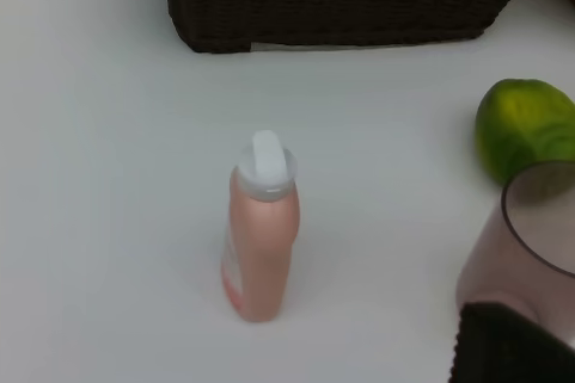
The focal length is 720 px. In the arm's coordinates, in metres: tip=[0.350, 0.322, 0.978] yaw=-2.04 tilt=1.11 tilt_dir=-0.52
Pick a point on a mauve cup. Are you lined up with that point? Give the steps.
Mauve cup: pixel (520, 265)
Spot straight below the gripper: below the picture
Gap right in the picture ~ 0.161 m
Gap up in the picture ~ 0.118 m
Picture right, in the arm's axes = (cos(yaw), sin(yaw)) = (cos(-2.04), sin(-2.04)) = (-0.452, -0.892)
Picture up, in the arm's axes = (-sin(yaw), cos(yaw)) = (0.892, -0.452)
Move = gap right * picture right + gap up * picture up = 0.161 * (-0.452, -0.892) + 0.118 * (0.892, -0.452) = (0.032, -0.197) m
Goal = tip + move = (0.350, 0.322) + (0.032, -0.197) = (0.382, 0.125) m
Length of the move = sqrt(0.032**2 + (-0.197)**2) = 0.200 m
Lined up (within 0.02 m)? 0.200 >= 0.02, so no
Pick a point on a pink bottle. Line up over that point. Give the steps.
Pink bottle: pixel (262, 232)
Spot straight below the gripper: below the picture
Gap right in the picture ~ 0.045 m
Gap up in the picture ~ 0.135 m
Picture right, in the arm's axes = (cos(yaw), sin(yaw)) = (cos(-2.04), sin(-2.04)) = (-0.452, -0.892)
Picture up, in the arm's axes = (-sin(yaw), cos(yaw)) = (0.892, -0.452)
Move = gap right * picture right + gap up * picture up = 0.045 * (-0.452, -0.892) + 0.135 * (0.892, -0.452) = (0.100, -0.101) m
Goal = tip + move = (0.350, 0.322) + (0.100, -0.101) = (0.450, 0.221) m
Length of the move = sqrt(0.100**2 + (-0.101)**2) = 0.142 m
Lined up to begin with (within 0.02 m)? 0.142 >= 0.02, so no
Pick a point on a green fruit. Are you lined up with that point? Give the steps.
Green fruit: pixel (525, 118)
Spot straight below the gripper: below the picture
Gap right in the picture ~ 0.213 m
Gap up in the picture ~ 0.238 m
Picture right, in the arm's axes = (cos(yaw), sin(yaw)) = (cos(-2.04), sin(-2.04)) = (-0.452, -0.892)
Picture up, in the arm's axes = (-sin(yaw), cos(yaw)) = (0.892, -0.452)
Move = gap right * picture right + gap up * picture up = 0.213 * (-0.452, -0.892) + 0.238 * (0.892, -0.452) = (0.116, -0.298) m
Goal = tip + move = (0.350, 0.322) + (0.116, -0.298) = (0.466, 0.024) m
Length of the move = sqrt(0.116**2 + (-0.298)**2) = 0.320 m
Lined up (within 0.02 m)? 0.320 >= 0.02, so no
